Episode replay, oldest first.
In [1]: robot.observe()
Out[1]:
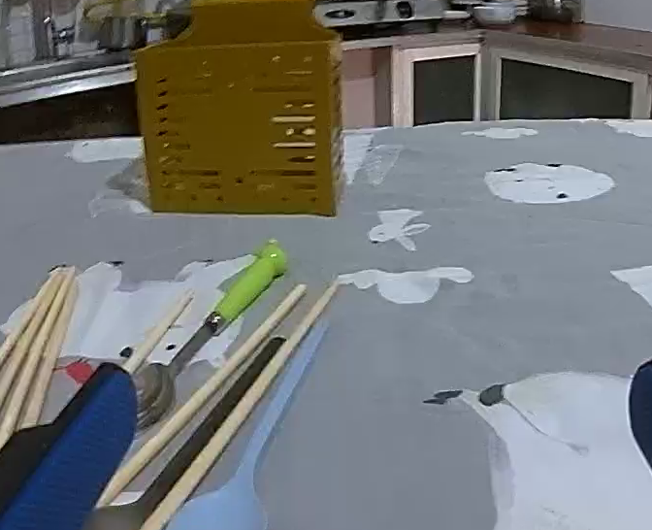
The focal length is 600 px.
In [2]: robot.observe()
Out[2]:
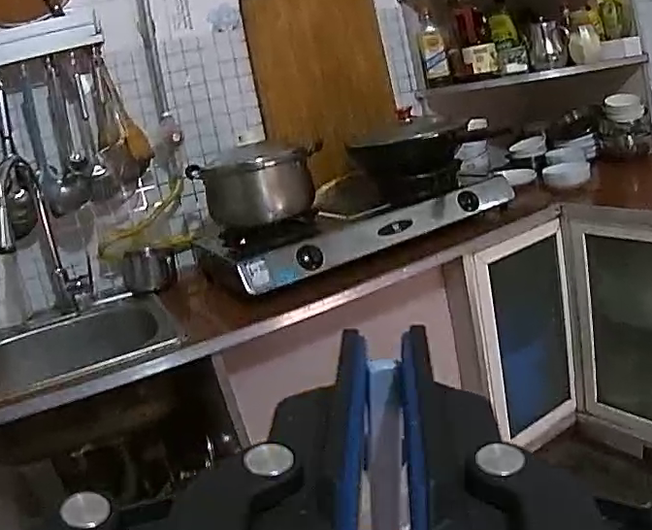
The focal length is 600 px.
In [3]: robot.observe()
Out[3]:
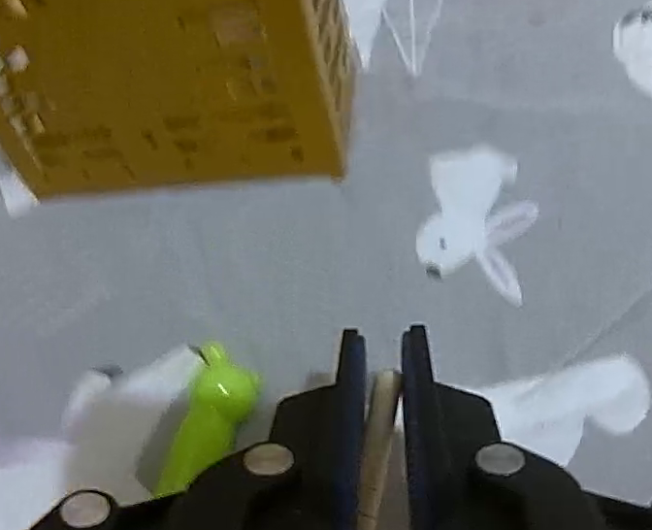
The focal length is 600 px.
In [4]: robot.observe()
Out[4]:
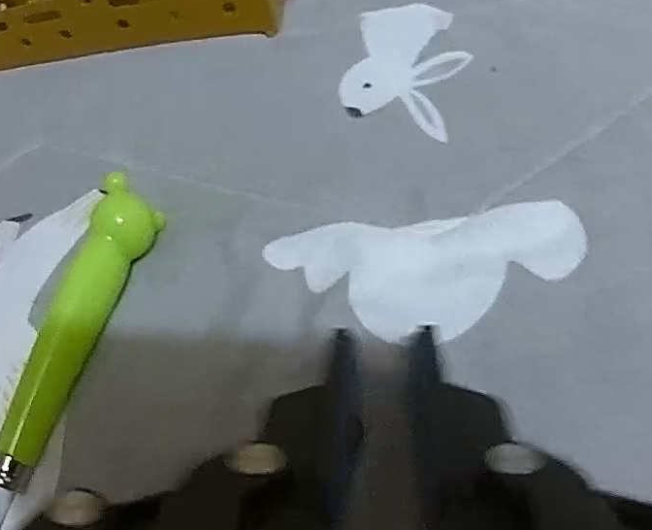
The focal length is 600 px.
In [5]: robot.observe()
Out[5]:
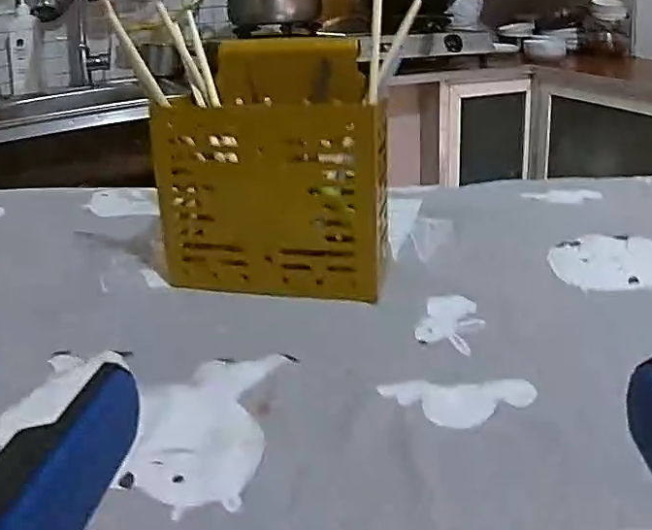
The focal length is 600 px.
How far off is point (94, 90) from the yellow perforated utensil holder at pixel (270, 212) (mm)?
1212

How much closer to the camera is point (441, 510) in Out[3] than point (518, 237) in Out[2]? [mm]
1277

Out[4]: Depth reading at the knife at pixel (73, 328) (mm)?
141

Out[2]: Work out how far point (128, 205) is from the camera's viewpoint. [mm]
1464

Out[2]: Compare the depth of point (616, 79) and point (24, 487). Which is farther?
point (616, 79)

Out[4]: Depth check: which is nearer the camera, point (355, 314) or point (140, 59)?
point (355, 314)

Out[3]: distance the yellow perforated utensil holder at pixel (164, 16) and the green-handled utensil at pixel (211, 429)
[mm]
128

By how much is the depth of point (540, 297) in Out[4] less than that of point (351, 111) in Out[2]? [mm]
1584

